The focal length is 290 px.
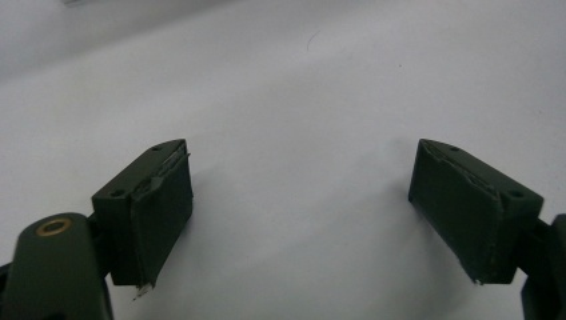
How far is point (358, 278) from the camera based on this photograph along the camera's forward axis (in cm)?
9.5

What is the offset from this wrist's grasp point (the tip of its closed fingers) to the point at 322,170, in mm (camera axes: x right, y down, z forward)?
(5, 2, 0)

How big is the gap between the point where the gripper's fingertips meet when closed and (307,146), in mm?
9

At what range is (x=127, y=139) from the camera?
117 mm

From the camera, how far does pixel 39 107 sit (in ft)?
0.406

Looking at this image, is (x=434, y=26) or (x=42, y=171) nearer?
(x=42, y=171)

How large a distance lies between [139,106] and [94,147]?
0.081 feet

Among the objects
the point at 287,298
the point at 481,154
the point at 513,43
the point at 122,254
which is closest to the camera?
the point at 122,254

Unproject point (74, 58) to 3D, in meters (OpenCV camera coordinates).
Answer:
(-0.099, -0.048, 0.136)

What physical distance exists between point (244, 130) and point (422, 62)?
0.090m

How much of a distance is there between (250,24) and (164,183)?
0.103 metres

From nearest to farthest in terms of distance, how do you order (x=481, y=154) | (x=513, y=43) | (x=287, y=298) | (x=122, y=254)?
(x=122, y=254) < (x=287, y=298) < (x=481, y=154) < (x=513, y=43)

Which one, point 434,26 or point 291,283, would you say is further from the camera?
point 434,26

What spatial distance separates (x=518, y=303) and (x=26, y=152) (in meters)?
0.181

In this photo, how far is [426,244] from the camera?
0.100 meters

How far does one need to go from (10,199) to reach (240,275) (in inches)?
3.58

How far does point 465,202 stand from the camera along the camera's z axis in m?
0.071

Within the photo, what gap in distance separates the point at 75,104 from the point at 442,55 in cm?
16.9

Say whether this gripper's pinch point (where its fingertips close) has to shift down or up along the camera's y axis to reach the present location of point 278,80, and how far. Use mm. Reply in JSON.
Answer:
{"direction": "up", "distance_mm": 38}

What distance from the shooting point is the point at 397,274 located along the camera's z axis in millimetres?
96

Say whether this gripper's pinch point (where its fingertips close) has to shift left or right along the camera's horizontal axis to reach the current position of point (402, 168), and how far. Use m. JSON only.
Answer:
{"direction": "right", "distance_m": 0.036}

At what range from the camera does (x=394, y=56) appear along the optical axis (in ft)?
0.449

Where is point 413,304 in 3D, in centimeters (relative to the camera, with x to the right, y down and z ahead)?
(4.1, 4.6, 9.2)

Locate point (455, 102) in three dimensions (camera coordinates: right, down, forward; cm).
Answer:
(7.5, -2.5, 12.6)

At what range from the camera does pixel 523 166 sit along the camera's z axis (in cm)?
11.3

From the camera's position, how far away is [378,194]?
0.108m

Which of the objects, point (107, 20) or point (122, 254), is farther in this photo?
point (107, 20)
